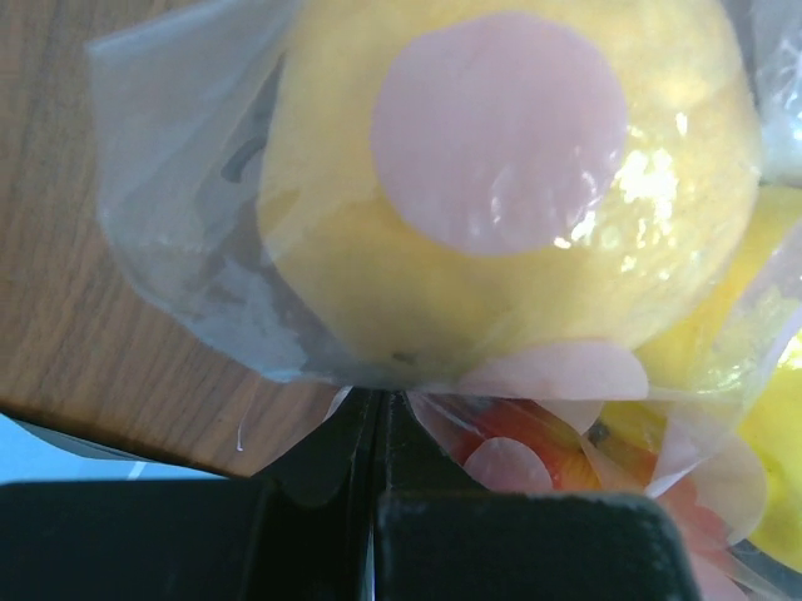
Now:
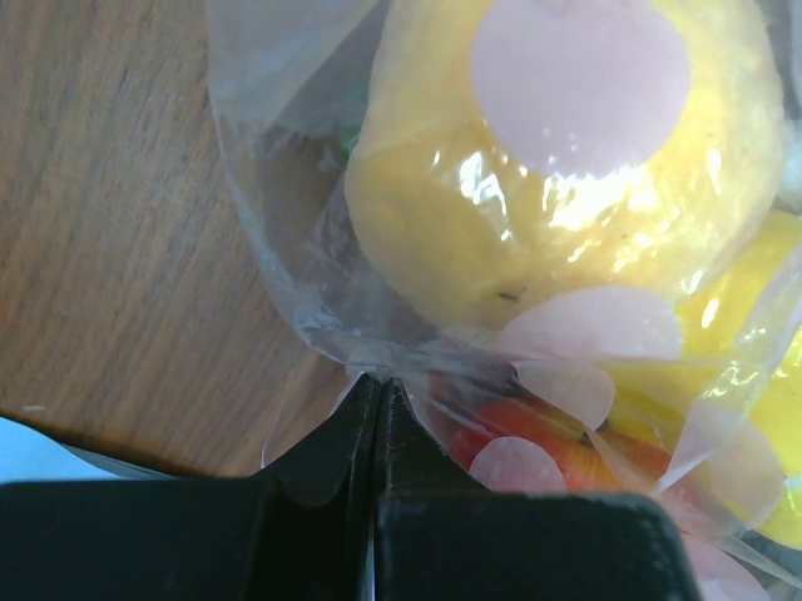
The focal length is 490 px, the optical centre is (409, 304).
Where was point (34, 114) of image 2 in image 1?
out of view
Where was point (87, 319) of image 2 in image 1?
[37, 284]
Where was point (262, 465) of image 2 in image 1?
[238, 446]
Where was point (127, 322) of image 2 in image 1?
[82, 288]
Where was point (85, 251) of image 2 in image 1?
[30, 206]
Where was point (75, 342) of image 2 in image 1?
[26, 310]
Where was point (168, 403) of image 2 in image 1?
[133, 379]
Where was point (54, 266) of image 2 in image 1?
out of view
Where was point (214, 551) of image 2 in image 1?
on the gripper
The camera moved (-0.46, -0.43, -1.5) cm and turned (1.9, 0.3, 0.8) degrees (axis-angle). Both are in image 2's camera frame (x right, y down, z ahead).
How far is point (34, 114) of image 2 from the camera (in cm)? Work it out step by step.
Same point in image 1: out of view, so can't triangulate
Depth by eye ≈ 11.8 cm
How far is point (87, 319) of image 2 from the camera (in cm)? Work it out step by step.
Same point in image 1: (37, 284)
Lens distortion: small
With the camera's turn undone = (37, 284) rotated by (-1.9, -0.3, -0.8) degrees = (33, 305)
Shift in x = 33 − 87 = -54 px
Pixels from centre = 33 − 409 = -376 px
Depth = (focal length × move right − pixels from centre × move ahead) / shift = (490 × (-0.46) − (-376) × (-1.5)) / (-54) = (-225.4 − 564) / (-54) = -789.4 / (-54) = 14.6 cm
